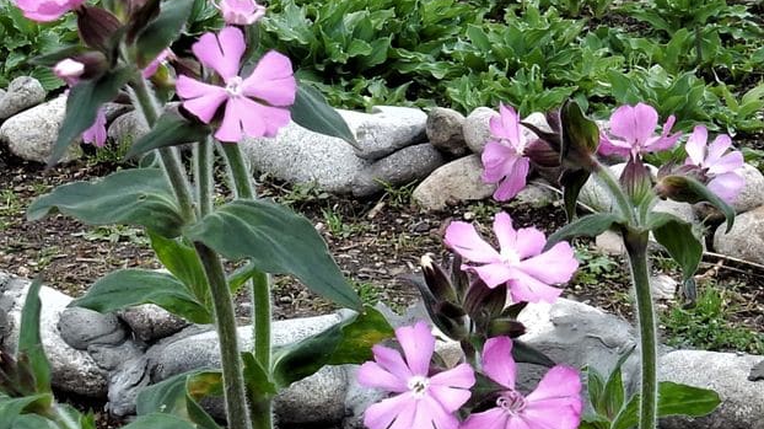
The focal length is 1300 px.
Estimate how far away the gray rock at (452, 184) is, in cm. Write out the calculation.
Edges: (412, 198), (482, 175)
Physical size ≈ 21.6 cm
Size in pixels = sqrt((482 - 412)^2 + (198 - 175)^2) = 74 px
Distance = focal length * physical size / size in pixels = 1300 * 21.6 / 74 = 379.5 cm
